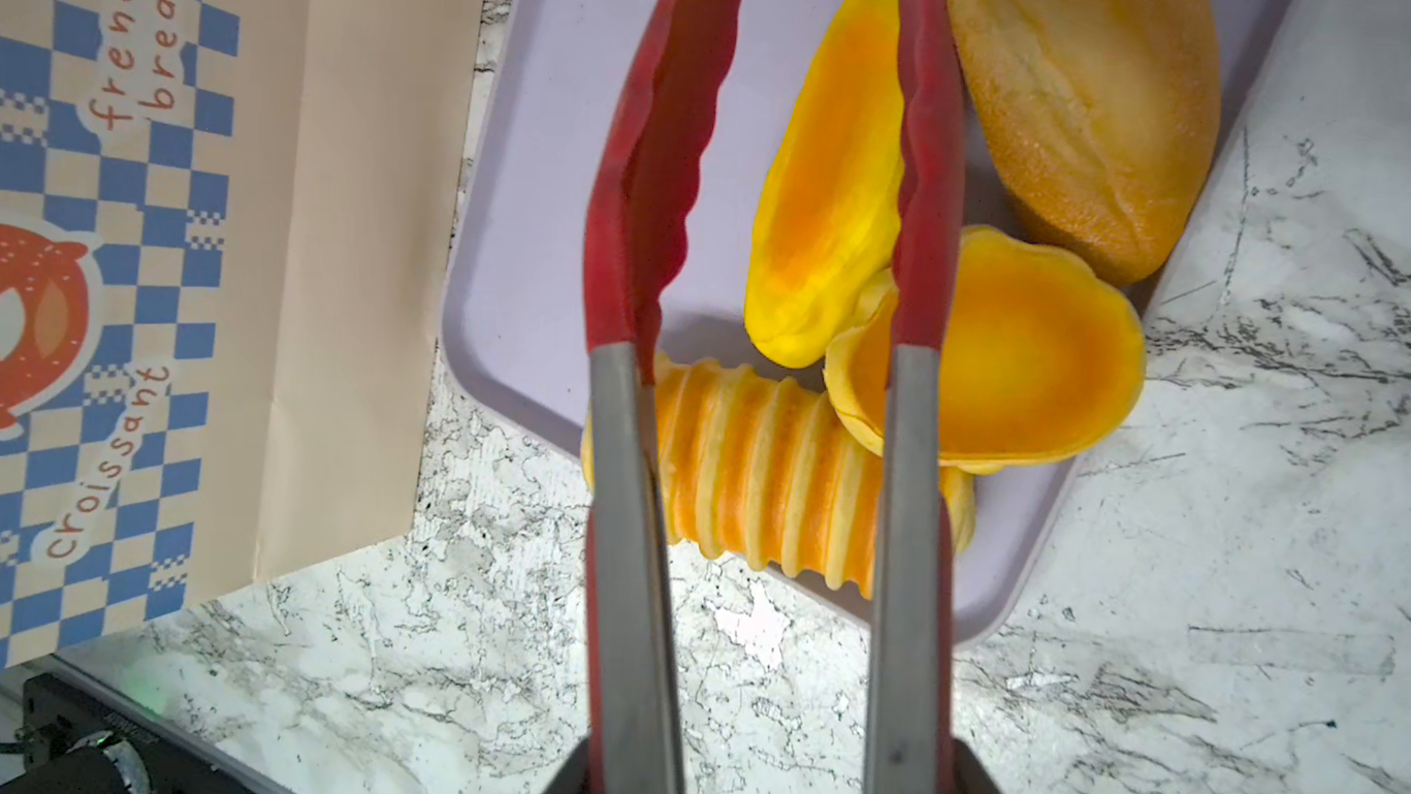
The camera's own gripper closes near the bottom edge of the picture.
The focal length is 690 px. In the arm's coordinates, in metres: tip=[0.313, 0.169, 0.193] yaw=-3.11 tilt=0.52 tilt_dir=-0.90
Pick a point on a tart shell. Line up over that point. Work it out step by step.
Tart shell: pixel (1023, 347)
Going straight down, the gripper lands at: (767, 779)
Offset right in the image ≈ 0.036 m
Offset up in the image ≈ 0.053 m
Image right, in the arm's axes = (cos(yaw), sin(yaw)) = (cos(-3.11), sin(-3.11)) = (-1.000, -0.032)
Image up, in the arm's axes = (-sin(yaw), cos(yaw)) = (0.032, -1.000)
Move = offset right · image right + offset up · image up = 0.036 · (-1.000, -0.032) + 0.053 · (0.032, -1.000) = (-0.034, -0.054) m
Goal = tip + move = (0.313, 0.169) + (-0.034, -0.054) = (0.279, 0.115) m
Distance to move = √((-0.034)² + (-0.054)²) = 0.064 m
Already lined up (within 0.02 m)? 0.064 ≥ 0.02, so no
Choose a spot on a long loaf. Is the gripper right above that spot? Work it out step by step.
Long loaf: pixel (1080, 32)
Going straight down, the gripper lands at: (767, 779)
Offset right in the image ≈ 0.049 m
Offset up in the image ≈ 0.134 m
Image right, in the arm's axes = (cos(yaw), sin(yaw)) = (cos(-3.11), sin(-3.11)) = (-1.000, -0.032)
Image up, in the arm's axes = (-sin(yaw), cos(yaw)) = (0.032, -1.000)
Move = offset right · image right + offset up · image up = 0.049 · (-1.000, -0.032) + 0.134 · (0.032, -1.000) = (-0.045, -0.136) m
Goal = tip + move = (0.313, 0.169) + (-0.045, -0.136) = (0.268, 0.033) m
Distance to move = √((-0.045)² + (-0.136)²) = 0.143 m
Lined up (within 0.02 m)? 0.143 ≥ 0.02, so no
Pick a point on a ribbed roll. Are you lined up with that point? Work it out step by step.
Ribbed roll: pixel (755, 476)
Going straight down, the gripper lands at: (767, 779)
Offset right in the image ≈ -0.049 m
Offset up in the image ≈ 0.013 m
Image right, in the arm's axes = (cos(yaw), sin(yaw)) = (cos(-3.11), sin(-3.11)) = (-1.000, -0.032)
Image up, in the arm's axes = (-sin(yaw), cos(yaw)) = (0.032, -1.000)
Move = offset right · image right + offset up · image up = -0.049 · (-1.000, -0.032) + 0.013 · (0.032, -1.000) = (0.049, -0.011) m
Goal = tip + move = (0.313, 0.169) + (0.049, -0.011) = (0.362, 0.158) m
Distance to move = √(0.049² + (-0.011)²) = 0.050 m
Lined up (within 0.02 m)? 0.050 ≥ 0.02, so no
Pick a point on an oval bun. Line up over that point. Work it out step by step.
Oval bun: pixel (832, 182)
Going straight down, the gripper lands at: (767, 779)
Offset right in the image ≈ -0.022 m (measured parallel to the ground, though from here the point appears right of the landing spot)
Offset up in the image ≈ 0.102 m
Image right, in the arm's axes = (cos(yaw), sin(yaw)) = (cos(-3.11), sin(-3.11)) = (-1.000, -0.032)
Image up, in the arm's axes = (-sin(yaw), cos(yaw)) = (0.032, -1.000)
Move = offset right · image right + offset up · image up = -0.022 · (-1.000, -0.032) + 0.102 · (0.032, -1.000) = (0.025, -0.101) m
Goal = tip + move = (0.313, 0.169) + (0.025, -0.101) = (0.338, 0.068) m
Distance to move = √(0.025² + (-0.101)²) = 0.104 m
Already lined up (within 0.02 m)? 0.104 ≥ 0.02, so no
